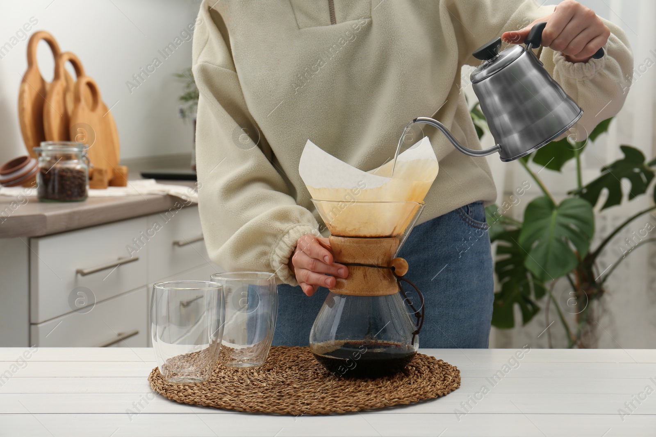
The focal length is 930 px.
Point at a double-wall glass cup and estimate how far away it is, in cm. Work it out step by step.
Position in the image: (187, 328)
Edges: (185, 382), (188, 281)
Apparent size = sqrt((188 - 185)^2 + (382 - 281)^2) = 101 px
True size: about 12.1 cm
Depth = focal length * true size / apparent size = 930 * 12.1 / 101 = 111.4 cm
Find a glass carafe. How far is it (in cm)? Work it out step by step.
Position in the image: (367, 291)
Edges: (365, 376), (371, 202)
Apparent size = sqrt((371 - 365)^2 + (376 - 202)^2) = 174 px
True size: about 21.6 cm
Depth = focal length * true size / apparent size = 930 * 21.6 / 174 = 115.4 cm
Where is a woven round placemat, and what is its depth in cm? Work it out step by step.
Position in the image: (311, 385)
Edges: (153, 388), (458, 383)
Apparent size = sqrt((458 - 153)^2 + (388 - 383)^2) = 305 px
True size: about 36.8 cm
Depth = focal length * true size / apparent size = 930 * 36.8 / 305 = 112.2 cm
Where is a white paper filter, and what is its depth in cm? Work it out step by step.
Position in the image: (368, 189)
Edges: (310, 193), (431, 184)
Apparent size = sqrt((431 - 310)^2 + (193 - 184)^2) = 121 px
True size: about 14.9 cm
Depth = focal length * true size / apparent size = 930 * 14.9 / 121 = 114.5 cm
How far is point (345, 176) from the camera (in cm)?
113.0
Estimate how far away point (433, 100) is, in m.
1.460
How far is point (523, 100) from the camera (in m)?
1.110
